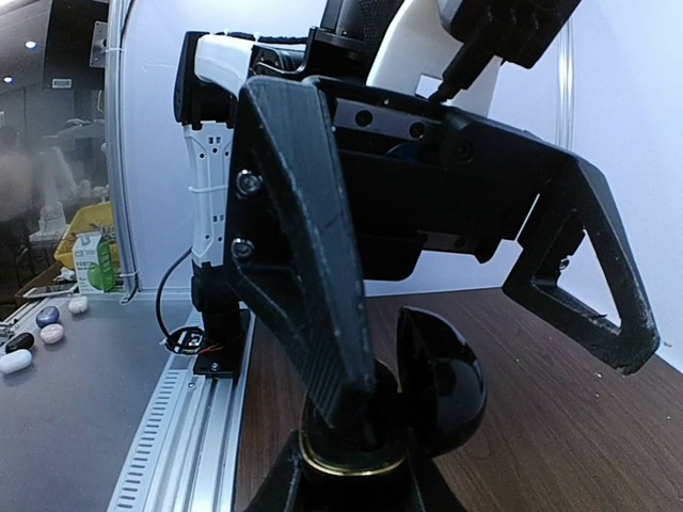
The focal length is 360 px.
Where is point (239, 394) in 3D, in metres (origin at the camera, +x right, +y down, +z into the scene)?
(-0.142, 0.186, 0.442)

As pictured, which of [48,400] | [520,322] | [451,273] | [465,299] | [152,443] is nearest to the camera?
[152,443]

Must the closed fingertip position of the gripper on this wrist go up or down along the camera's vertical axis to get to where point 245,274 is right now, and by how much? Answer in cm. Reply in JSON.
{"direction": "up", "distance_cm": 4.9}

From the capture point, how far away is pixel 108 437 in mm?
328

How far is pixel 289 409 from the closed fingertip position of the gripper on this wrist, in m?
0.364

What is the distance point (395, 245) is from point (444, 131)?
4.4 centimetres

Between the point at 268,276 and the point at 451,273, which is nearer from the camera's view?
the point at 268,276

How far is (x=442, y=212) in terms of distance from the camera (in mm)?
133

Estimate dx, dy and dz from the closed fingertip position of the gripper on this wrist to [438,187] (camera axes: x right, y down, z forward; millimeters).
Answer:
(31, -78, 34)

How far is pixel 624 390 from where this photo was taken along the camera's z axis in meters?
0.406

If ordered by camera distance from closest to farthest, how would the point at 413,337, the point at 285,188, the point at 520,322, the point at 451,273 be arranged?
the point at 285,188 → the point at 413,337 → the point at 520,322 → the point at 451,273

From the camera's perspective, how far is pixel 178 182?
661 millimetres

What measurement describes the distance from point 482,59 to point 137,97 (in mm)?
720

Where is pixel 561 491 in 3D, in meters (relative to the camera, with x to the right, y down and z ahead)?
(0.224, 0.248, 0.274)

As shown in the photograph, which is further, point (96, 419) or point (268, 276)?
point (96, 419)

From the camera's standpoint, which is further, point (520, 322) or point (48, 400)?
point (520, 322)

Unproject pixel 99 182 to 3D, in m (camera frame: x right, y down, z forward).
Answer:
(-0.836, -0.240, 1.015)

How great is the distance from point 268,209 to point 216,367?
17.53 inches

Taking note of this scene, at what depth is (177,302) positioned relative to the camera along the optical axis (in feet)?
2.232

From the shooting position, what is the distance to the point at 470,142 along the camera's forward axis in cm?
11.0

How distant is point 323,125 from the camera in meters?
0.077

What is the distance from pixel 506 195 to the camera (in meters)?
0.131

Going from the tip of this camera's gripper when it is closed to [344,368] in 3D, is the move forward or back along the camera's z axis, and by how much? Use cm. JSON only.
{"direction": "back", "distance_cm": 4.1}

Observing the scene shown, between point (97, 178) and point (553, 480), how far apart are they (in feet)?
4.513

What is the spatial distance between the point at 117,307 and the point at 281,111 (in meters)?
0.744

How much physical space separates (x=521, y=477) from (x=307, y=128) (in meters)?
0.399

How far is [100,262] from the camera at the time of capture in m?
0.675
